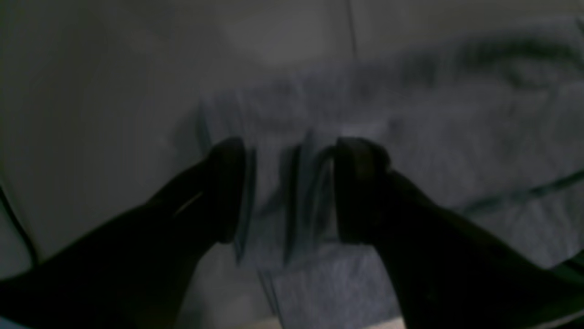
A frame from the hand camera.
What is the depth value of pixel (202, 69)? 147 millimetres.
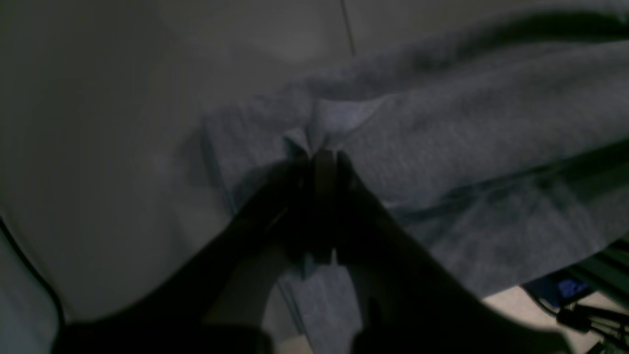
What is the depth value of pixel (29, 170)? 149 millimetres.
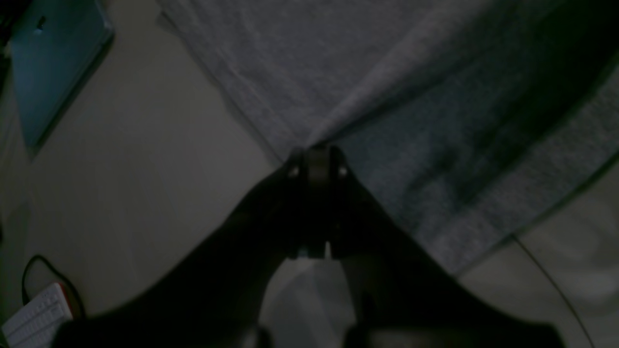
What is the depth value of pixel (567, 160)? 143 millimetres.
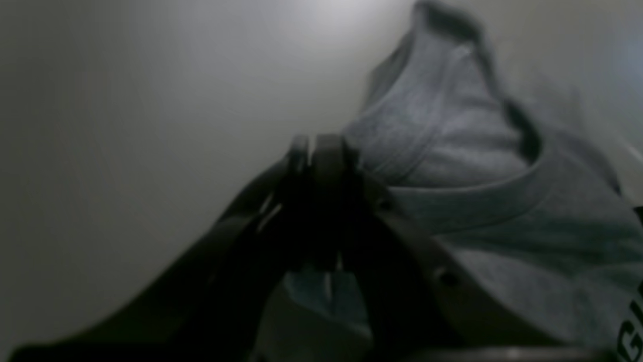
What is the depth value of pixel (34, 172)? 131 millimetres.
